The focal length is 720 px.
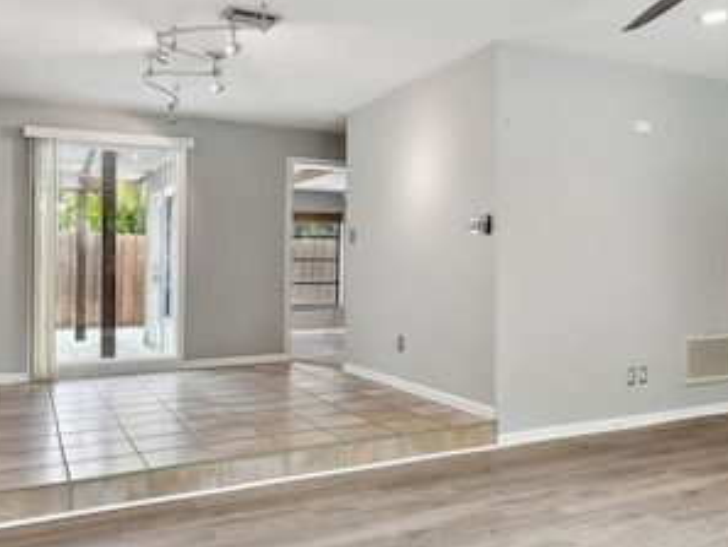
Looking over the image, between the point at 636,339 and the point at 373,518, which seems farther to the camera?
the point at 636,339

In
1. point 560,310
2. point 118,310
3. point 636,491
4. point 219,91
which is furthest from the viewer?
point 118,310

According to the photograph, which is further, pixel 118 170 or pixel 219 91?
pixel 118 170

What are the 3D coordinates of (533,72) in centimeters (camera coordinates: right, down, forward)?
(112, -133, 462)

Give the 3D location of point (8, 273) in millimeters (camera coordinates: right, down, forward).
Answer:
(-3016, -10, 6372)

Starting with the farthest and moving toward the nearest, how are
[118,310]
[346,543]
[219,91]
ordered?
[118,310]
[219,91]
[346,543]

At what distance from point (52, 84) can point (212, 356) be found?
282 cm

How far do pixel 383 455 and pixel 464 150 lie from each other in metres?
2.08

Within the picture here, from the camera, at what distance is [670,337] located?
5.18 meters

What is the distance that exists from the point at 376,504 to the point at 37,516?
1.51m

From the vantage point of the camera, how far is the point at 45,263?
638 centimetres

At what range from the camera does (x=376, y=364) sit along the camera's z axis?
6.08 meters

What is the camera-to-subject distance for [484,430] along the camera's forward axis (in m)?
4.46

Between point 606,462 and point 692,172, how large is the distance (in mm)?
2423

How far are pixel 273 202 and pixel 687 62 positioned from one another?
409cm

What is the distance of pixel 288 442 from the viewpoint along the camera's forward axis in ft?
13.4

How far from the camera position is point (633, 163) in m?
5.00

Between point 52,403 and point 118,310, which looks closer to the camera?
point 52,403

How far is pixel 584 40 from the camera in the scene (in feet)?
14.7

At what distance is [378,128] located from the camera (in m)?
6.07

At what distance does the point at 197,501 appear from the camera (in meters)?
3.56

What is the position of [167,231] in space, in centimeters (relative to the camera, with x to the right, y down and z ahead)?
(-192, -42, 724)

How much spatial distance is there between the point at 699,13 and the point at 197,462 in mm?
3679
